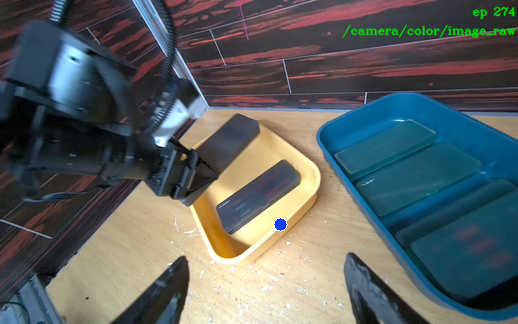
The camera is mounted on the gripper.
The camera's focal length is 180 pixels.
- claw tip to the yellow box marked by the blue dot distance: 22.3 cm
